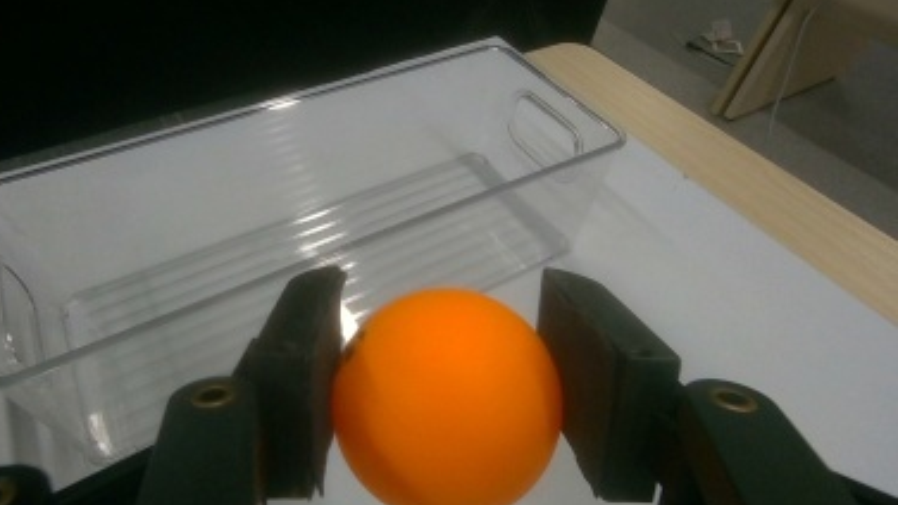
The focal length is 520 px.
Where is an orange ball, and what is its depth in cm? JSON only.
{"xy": [446, 384], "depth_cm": 7.7}
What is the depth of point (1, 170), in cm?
118.8
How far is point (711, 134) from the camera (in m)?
0.387
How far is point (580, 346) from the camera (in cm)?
8.1
